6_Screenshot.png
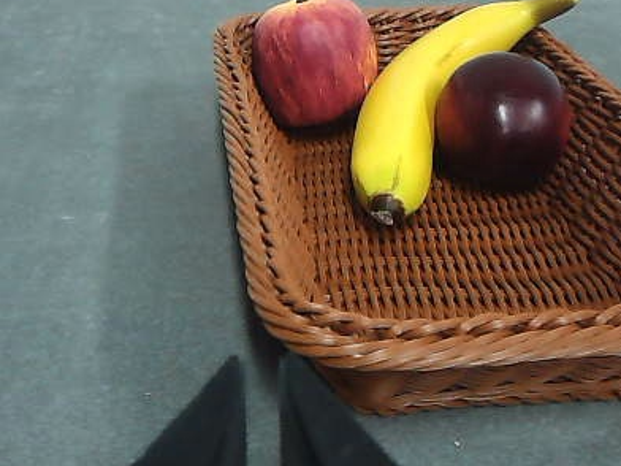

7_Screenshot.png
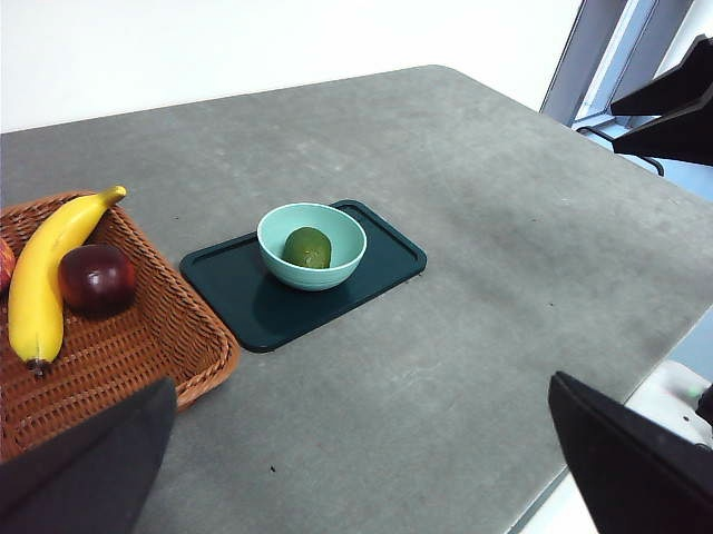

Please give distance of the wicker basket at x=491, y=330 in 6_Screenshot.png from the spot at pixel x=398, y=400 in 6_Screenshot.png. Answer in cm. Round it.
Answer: Approx. 5 cm
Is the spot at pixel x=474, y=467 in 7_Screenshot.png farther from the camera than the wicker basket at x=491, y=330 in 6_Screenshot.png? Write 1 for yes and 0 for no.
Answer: 1
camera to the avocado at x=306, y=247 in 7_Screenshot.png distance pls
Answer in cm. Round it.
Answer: Approx. 56 cm
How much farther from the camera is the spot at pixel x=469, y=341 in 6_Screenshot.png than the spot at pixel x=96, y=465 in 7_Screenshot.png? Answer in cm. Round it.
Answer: 12 cm
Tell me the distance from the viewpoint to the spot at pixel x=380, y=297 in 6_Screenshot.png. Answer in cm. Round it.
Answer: Approx. 31 cm
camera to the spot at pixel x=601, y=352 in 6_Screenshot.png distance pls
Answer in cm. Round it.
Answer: Approx. 22 cm
